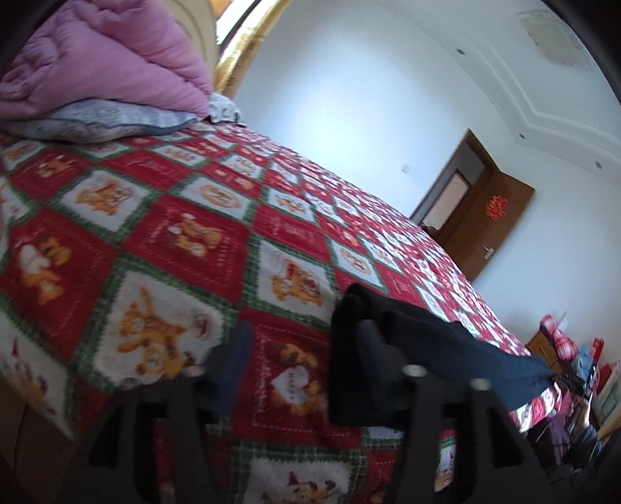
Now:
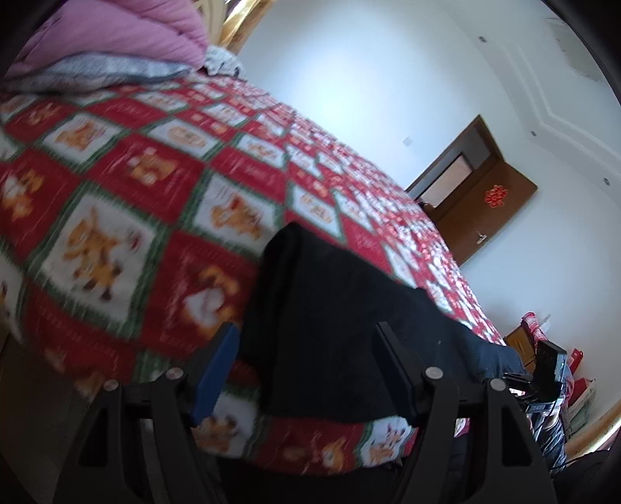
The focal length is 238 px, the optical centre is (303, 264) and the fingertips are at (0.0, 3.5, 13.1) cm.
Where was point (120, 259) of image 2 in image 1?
[192, 349]
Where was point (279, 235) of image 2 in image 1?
[346, 302]
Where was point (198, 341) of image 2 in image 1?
[293, 420]
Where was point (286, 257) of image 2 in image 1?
[356, 323]
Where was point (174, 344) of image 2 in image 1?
[269, 427]
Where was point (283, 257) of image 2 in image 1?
[354, 325]
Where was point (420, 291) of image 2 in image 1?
[457, 324]
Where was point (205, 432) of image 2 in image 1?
[307, 499]
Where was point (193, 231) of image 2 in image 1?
[261, 307]
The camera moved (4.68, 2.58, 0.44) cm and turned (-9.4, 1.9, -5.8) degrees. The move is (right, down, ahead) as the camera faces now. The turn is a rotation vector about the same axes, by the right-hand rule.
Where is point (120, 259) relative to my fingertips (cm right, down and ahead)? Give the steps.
In image 1: (192, 349)
Lens distortion: too large to triangulate
Estimated depth ≈ 12.3 cm
Right of the camera ≈ -12.1 cm
Down from the camera ≈ -0.3 cm
Offset = (right, down, depth) − fingertips = (-12.1, -0.3, 12.3) − (0.0, 3.5, 13.1) = (-12.1, -3.8, -0.8) cm
Between the fingers? no
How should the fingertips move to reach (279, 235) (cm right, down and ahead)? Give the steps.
In image 1: (346, 302)
Lens distortion: small
With the camera's turn undone = (346, 302) rotated by (9.4, -1.9, 5.8) degrees = (335, 266)
Shift in x = 335 − 279 = 56 px
Pixels from centre = 335 − 303 = 32 px
Depth = (focal length × move right − pixels from centre × move ahead) / shift = (238 × 4.68 − 32 × 0.44) / 56 = (1113.84 − 14.08) / 56 = 1099.76 / 56 = 19.6 cm
Right of the camera = (x − centre x) × depth / focal length = (279 − 303) × 19.6 / 238 = -2.0 cm
Down from the camera = (y − centre y) × depth / focal length = (235 − 264) × 19.6 / 238 = -2.4 cm
Offset = (right, down, depth) − fingertips = (-2.0, -2.4, 19.6) − (0.0, 3.5, 13.1) = (-2.0, -5.9, 6.5) cm
Between the fingers? no
